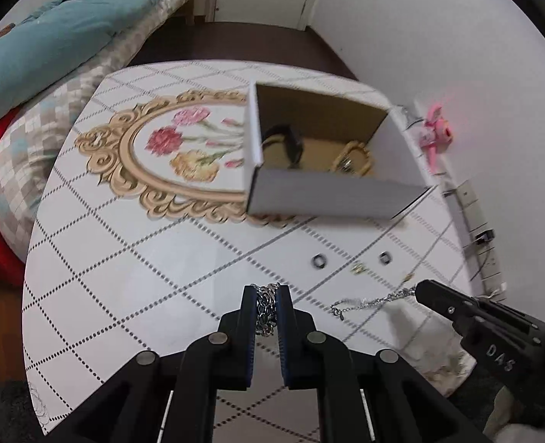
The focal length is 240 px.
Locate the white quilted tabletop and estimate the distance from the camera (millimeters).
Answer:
(128, 277), 171 millimeters

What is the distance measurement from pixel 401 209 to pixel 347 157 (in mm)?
95

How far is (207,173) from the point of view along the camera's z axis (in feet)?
0.767

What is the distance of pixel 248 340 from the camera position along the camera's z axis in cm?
7.2

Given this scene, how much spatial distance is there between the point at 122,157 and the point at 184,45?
1.550 meters

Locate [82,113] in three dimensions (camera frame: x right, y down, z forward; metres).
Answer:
(-0.282, -0.167, 0.240)

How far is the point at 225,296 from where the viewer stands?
184 mm

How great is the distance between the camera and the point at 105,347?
0.139m

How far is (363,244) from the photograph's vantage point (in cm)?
23.6

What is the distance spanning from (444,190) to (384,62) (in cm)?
76.5

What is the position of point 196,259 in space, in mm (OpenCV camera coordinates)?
(-65, 32, 193)

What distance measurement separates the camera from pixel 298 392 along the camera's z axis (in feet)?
0.521

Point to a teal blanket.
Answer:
(52, 47)

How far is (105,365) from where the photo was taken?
5.17 inches

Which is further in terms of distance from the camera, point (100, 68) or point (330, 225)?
point (100, 68)

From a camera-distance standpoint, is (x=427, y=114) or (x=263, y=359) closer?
(x=263, y=359)

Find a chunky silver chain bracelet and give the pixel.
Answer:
(265,310)

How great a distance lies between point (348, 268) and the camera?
0.722 feet

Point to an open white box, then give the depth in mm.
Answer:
[324, 196], 203 mm

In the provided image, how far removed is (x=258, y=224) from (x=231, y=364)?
0.163 metres
